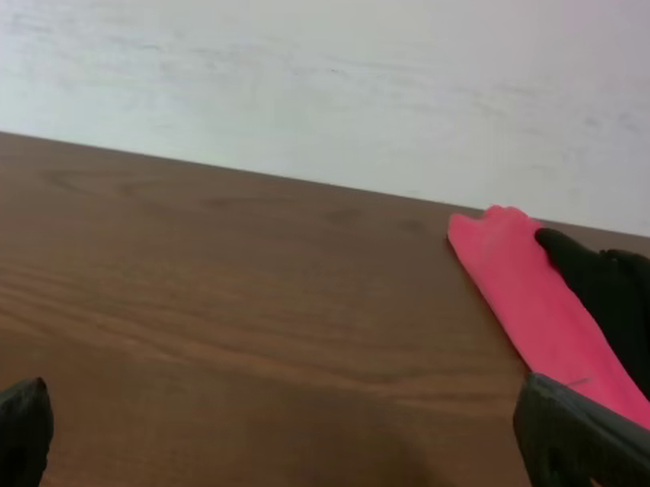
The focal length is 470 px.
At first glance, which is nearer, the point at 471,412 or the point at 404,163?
the point at 471,412

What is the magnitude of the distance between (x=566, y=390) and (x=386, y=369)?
0.878ft

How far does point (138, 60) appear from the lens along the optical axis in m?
0.535

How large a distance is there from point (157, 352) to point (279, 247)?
0.576 ft

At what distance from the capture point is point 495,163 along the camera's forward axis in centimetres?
58.1

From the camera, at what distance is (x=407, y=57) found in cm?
52.5

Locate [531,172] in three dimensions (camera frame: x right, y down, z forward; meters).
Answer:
(0.243, -0.085, 0.584)

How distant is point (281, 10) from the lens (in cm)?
50.5

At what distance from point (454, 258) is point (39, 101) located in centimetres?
53.6

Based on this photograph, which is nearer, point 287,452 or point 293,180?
point 287,452

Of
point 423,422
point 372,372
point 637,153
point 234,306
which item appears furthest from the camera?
point 637,153

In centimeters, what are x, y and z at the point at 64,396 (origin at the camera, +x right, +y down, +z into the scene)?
(-16.1, 9.5, 27.7)

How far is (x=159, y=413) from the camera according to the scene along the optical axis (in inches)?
11.03

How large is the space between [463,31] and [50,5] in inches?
18.22

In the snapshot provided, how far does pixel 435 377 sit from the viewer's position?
0.350m

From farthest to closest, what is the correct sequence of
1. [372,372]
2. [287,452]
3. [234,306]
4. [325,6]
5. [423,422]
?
[325,6] → [234,306] → [372,372] → [423,422] → [287,452]

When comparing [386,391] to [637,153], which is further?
[637,153]

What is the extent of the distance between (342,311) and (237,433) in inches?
5.73

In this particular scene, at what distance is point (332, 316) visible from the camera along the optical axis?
15.33 inches

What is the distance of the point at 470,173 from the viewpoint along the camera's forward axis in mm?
589

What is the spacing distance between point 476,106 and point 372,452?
16.08 inches

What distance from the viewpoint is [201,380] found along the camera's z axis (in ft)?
1.011

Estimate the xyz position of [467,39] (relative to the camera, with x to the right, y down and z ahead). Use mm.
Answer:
(150, -216, 514)
